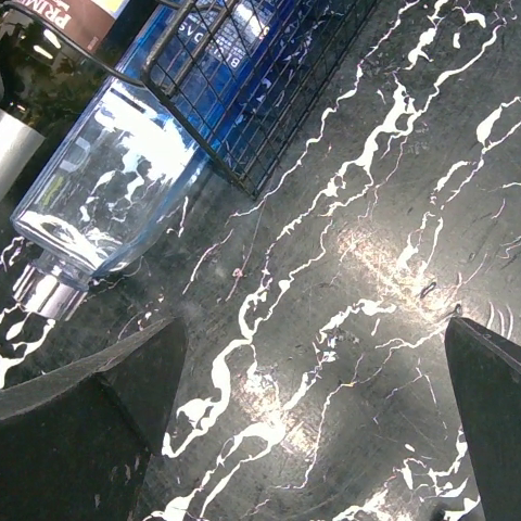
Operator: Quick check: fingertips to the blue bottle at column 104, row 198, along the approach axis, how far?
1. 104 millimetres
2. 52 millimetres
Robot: 1
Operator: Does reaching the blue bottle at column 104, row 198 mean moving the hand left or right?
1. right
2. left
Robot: 2
